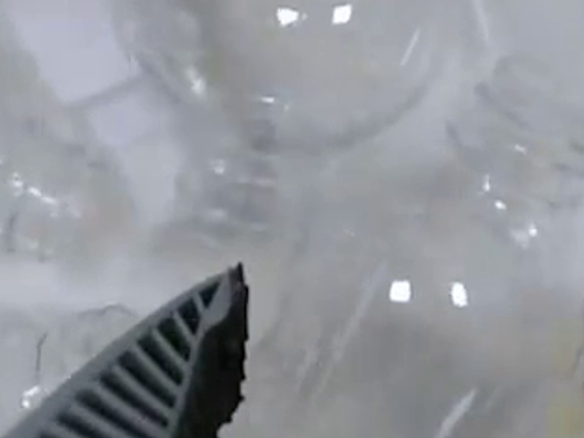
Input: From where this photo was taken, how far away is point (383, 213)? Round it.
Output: 15 centimeters
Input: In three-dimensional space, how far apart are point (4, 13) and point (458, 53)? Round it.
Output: 8 centimeters
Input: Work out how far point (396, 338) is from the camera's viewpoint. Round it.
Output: 16 centimeters
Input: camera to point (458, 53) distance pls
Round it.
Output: 13 centimeters
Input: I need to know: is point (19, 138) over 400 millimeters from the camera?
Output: No
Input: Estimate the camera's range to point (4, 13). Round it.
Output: 15 centimeters
